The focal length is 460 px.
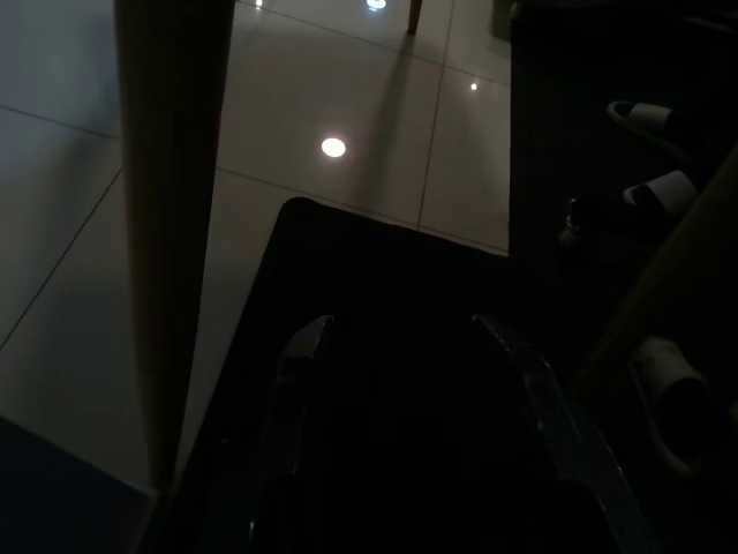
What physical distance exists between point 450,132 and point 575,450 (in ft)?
3.51

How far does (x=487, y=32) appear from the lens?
1314mm

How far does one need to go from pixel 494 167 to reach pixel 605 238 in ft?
0.92

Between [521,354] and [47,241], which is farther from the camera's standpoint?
[47,241]

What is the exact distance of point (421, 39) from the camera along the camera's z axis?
1.24 metres

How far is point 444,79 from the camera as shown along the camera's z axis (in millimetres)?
1165

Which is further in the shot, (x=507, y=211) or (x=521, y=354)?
(x=507, y=211)

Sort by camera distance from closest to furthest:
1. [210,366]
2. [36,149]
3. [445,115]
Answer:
[210,366]
[36,149]
[445,115]

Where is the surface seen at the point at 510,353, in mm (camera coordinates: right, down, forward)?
(29, 15, 94)

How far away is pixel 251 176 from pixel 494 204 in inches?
19.66

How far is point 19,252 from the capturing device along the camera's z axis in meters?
0.73

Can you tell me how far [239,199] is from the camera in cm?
86.4

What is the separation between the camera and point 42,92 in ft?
2.95

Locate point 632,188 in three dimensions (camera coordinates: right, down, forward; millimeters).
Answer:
(584, -199, 1017)

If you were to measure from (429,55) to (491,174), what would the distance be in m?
0.42

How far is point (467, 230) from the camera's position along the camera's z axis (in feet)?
3.03

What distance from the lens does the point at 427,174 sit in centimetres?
98.6

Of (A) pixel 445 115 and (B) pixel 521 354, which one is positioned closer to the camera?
(B) pixel 521 354

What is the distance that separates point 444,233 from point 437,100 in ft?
1.31

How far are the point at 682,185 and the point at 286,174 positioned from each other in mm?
827

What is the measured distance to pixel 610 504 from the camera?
0.219ft

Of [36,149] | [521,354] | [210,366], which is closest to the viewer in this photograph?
[521,354]

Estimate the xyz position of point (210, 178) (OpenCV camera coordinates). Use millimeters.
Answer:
(-86, -54, 251)
